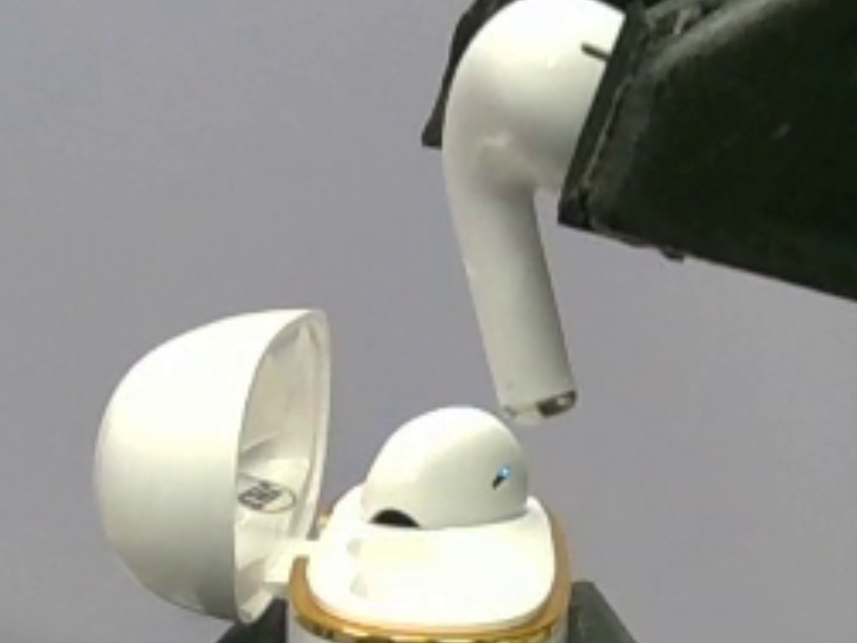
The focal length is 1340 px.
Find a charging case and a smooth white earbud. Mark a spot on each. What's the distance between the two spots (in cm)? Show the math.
Charging case: pixel (426, 634), depth ≈ 10.8 cm
Smooth white earbud: pixel (450, 467), depth ≈ 12.7 cm
Gap in the image plane ≈ 1.3 cm
Depth gap = 12.7 − 10.8 = 1.9 cm
Straight-line distance = √(gap in the image plane² + depth gap²) = √(1.3² + 1.9²) = 2.3 cm
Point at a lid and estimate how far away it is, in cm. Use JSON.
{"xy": [215, 474], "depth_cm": 10.2}
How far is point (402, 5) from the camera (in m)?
0.728
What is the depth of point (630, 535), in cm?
76.7
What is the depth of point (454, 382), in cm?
77.4
